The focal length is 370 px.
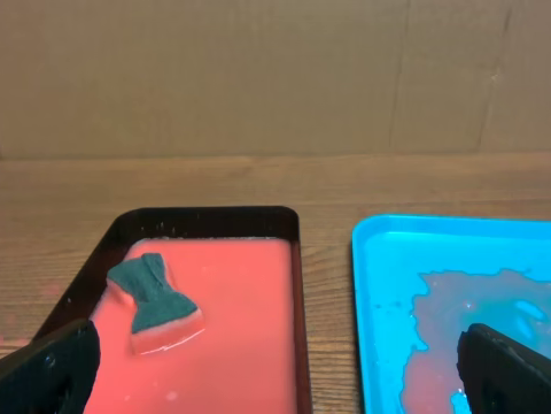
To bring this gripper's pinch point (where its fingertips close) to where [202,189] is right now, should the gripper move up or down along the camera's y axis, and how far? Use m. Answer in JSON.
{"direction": "up", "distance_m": 0.059}

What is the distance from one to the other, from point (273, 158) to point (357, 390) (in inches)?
16.18

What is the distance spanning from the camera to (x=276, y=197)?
49.2cm

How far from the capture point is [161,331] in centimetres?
27.8

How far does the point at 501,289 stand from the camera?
1.082 ft

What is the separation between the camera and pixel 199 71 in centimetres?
55.9

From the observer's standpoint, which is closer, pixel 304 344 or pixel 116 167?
pixel 304 344

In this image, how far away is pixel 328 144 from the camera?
24.05 inches

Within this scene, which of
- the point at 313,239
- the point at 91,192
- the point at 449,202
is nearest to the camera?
the point at 313,239

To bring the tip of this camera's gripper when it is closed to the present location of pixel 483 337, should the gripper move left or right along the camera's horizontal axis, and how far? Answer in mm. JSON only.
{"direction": "right", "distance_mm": 48}

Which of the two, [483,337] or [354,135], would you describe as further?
[354,135]

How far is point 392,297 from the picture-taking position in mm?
326

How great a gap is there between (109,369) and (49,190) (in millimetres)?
360

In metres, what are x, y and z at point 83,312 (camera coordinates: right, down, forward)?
(-0.157, 0.086, 0.304)

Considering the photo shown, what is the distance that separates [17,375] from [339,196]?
1.458 feet

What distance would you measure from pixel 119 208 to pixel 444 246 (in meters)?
0.390

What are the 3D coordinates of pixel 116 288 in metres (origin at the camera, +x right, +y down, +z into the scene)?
(-0.137, 0.070, 0.322)

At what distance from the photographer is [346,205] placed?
46.8 cm

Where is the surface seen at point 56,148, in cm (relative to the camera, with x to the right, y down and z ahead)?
(-36.9, -9.8, 63.1)

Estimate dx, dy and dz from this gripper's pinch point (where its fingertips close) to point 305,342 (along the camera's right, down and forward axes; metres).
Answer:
(0.022, 0.063, 0.172)

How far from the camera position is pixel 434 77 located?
553 millimetres

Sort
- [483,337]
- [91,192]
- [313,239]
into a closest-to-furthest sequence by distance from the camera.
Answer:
[483,337]
[313,239]
[91,192]

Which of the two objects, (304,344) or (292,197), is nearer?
(304,344)

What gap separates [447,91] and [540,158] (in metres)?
0.182

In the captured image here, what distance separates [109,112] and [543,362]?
63.9 centimetres

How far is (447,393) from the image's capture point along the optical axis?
249 millimetres

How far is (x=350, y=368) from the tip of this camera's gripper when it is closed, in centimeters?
20.2
